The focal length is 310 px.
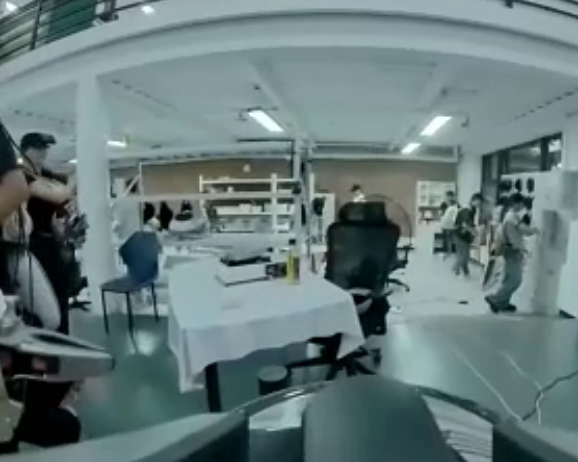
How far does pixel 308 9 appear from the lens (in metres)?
2.34

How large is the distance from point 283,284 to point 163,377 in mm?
1327

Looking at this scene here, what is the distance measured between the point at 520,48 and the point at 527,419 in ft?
9.38

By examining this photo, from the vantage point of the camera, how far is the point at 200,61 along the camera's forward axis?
2.81 meters

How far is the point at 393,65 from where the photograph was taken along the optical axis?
125.90 inches

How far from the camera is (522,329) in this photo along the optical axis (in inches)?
86.16

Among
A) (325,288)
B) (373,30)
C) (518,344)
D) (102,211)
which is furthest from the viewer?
(102,211)

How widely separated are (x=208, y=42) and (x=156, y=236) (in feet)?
5.79

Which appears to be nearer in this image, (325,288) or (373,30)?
(325,288)

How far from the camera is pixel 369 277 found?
6.229 feet

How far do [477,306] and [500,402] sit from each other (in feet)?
6.86

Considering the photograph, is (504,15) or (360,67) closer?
(504,15)

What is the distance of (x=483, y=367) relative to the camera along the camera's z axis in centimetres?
171.9

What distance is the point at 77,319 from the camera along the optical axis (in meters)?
3.25

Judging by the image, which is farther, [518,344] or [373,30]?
[373,30]

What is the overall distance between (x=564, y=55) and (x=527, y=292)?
2860 millimetres

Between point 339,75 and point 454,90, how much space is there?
4.929 ft

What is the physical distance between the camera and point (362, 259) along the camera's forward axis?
76.93 inches

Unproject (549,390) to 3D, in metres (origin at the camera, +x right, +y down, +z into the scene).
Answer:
(1.538, 0.957, 1.319)

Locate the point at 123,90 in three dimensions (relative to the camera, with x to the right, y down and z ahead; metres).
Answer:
(-2.164, -1.795, 3.903)

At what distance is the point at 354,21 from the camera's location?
2340 millimetres

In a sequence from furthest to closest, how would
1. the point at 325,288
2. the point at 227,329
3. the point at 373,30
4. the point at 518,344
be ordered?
the point at 373,30, the point at 518,344, the point at 325,288, the point at 227,329

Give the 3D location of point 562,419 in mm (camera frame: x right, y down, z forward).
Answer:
(1385, 983, 1056)
